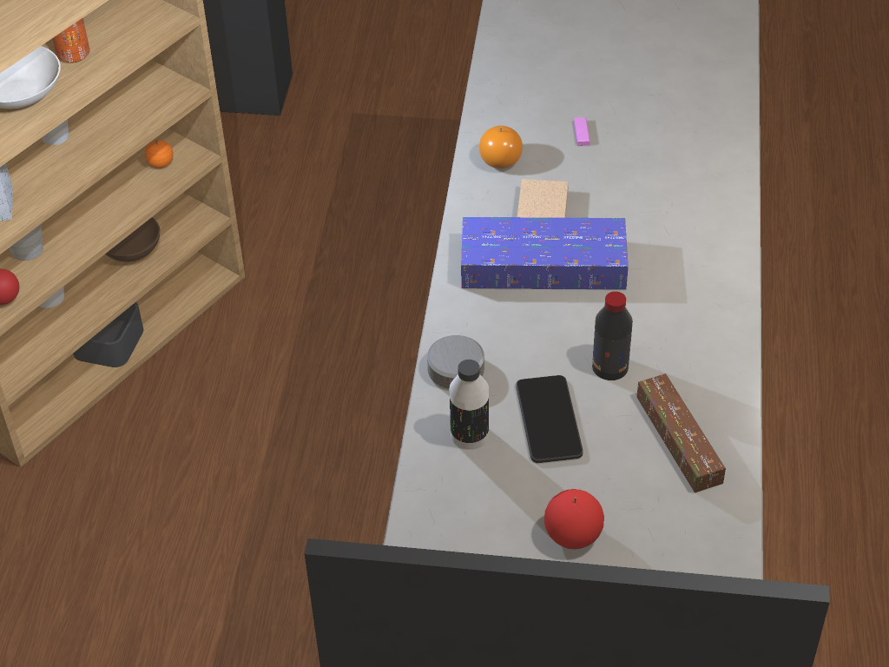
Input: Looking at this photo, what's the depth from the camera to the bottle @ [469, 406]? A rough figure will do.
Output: 2.3 metres.
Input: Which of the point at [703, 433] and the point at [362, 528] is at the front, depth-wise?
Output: The point at [703, 433].
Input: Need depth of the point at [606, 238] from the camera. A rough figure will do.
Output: 2.6 metres.
